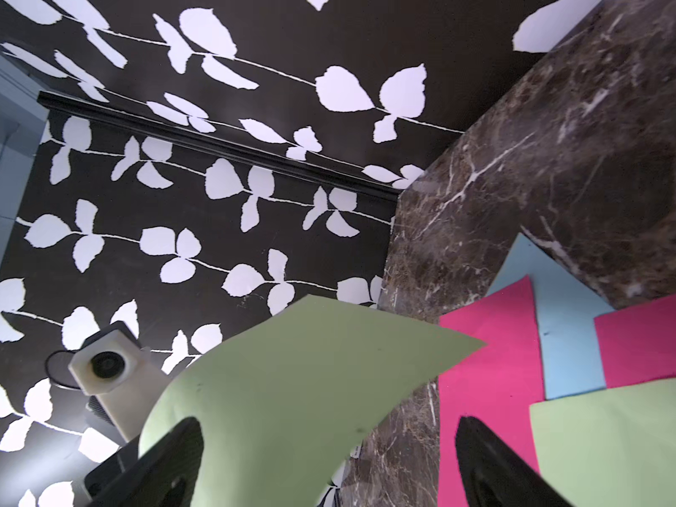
Operator: Figure out whether pixel (269, 268) or pixel (459, 100) is nearer the camera.
Robot: pixel (459, 100)
Operator: Of pixel (89, 110) and pixel (496, 466), which sits deeper in the scene?
Robot: pixel (89, 110)
Operator: Distance from camera to pixel (50, 419): does it exceed 30 cm? Answer yes or no.
Robot: Yes
Operator: Tell me the distance from the viewpoint to pixel (66, 224). (in centimeters)
Robot: 69.3
